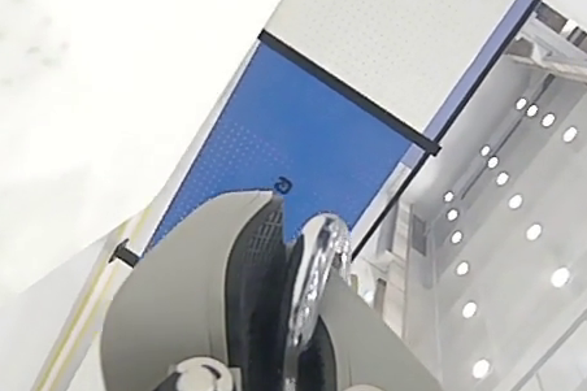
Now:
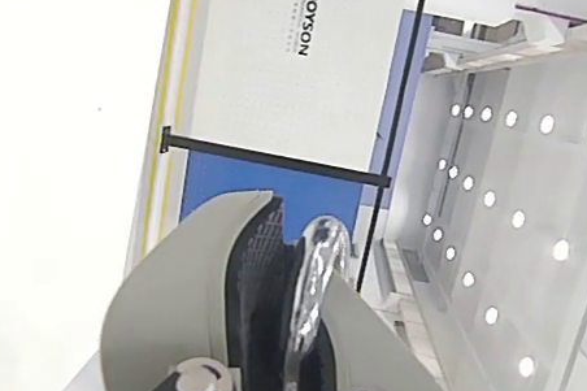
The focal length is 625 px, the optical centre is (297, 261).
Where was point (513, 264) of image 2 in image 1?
[510, 271]
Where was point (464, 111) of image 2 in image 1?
[528, 107]
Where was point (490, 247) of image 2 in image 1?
[495, 246]
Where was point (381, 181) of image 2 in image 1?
[430, 146]
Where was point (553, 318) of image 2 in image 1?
[526, 336]
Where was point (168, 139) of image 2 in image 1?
hidden
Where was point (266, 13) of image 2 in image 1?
out of view
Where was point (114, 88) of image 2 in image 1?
out of view
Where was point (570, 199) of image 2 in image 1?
out of view
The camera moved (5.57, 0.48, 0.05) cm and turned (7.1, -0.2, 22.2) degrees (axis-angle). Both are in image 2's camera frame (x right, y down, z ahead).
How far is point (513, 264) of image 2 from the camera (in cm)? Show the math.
Match in image 1: (510, 271)
Lens distortion: small
With the camera's turn undone = (510, 271) rotated by (-7.1, 0.2, -22.2) degrees = (515, 265)
Shift in x = 515 - 513 = 2 px, too small to triangulate
Estimated depth: about 1041.4 cm
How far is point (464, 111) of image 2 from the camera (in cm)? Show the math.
Match in image 1: (528, 107)
Lens distortion: small
With the camera's turn undone = (528, 107) rotated by (-7.1, 0.2, -22.2) degrees = (465, 112)
Shift in x = 465 - 464 = 1 px, too small to triangulate
Estimated depth: about 1136.9 cm
